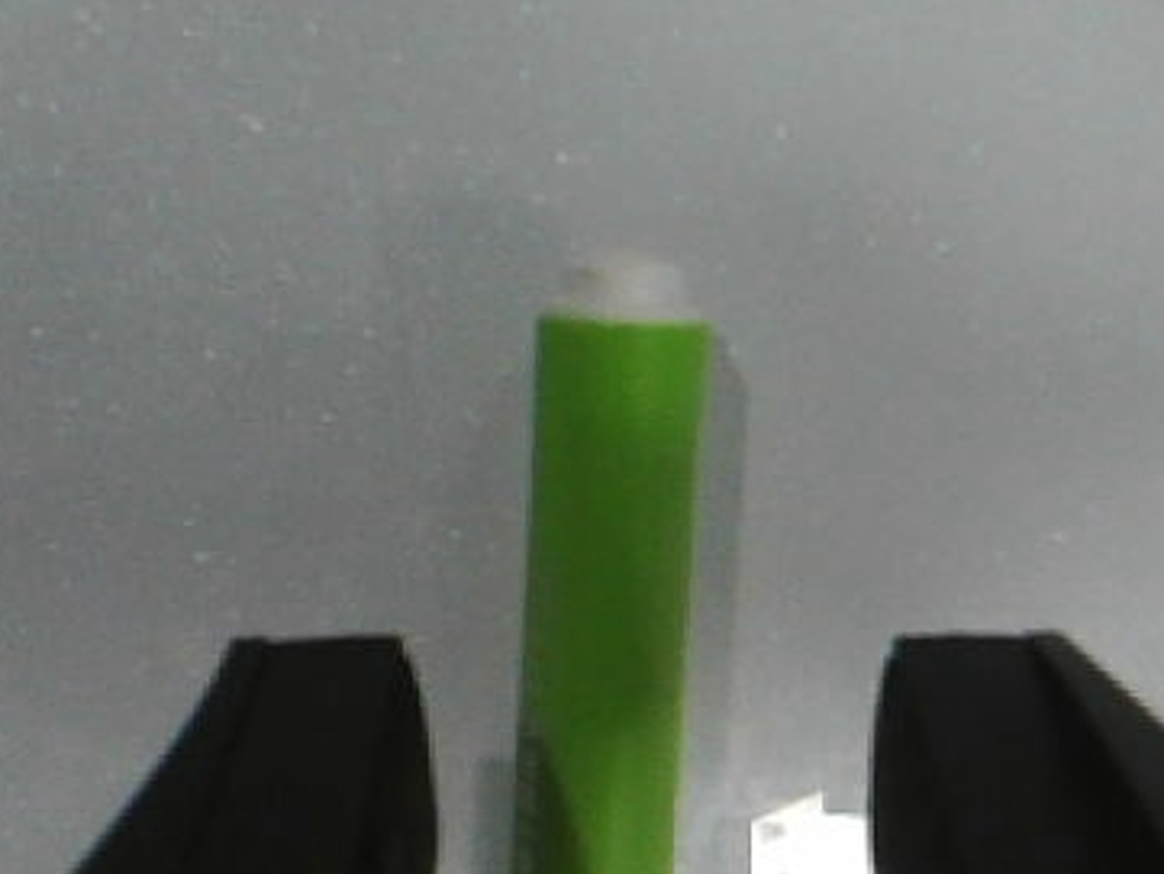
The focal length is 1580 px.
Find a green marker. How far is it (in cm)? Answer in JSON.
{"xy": [614, 691], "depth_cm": 14.0}
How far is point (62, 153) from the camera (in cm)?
15.5
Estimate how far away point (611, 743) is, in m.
0.14
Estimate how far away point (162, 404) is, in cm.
15.6
